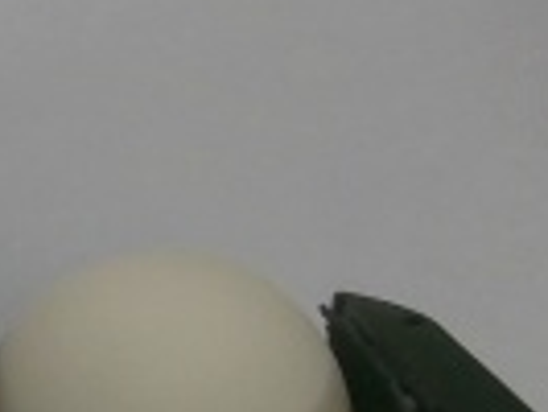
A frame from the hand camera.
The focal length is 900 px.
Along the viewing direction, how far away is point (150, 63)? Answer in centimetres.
Roughly 26.1 cm from the viewpoint.
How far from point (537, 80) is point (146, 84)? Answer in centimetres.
About 13.0 cm.
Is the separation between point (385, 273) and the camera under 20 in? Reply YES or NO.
YES
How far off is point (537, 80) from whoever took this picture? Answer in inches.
Roughly 12.3 in from the viewpoint.
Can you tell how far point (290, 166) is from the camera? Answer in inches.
About 10.0 in from the camera.
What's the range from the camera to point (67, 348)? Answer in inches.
I'd estimate 2.8 in.
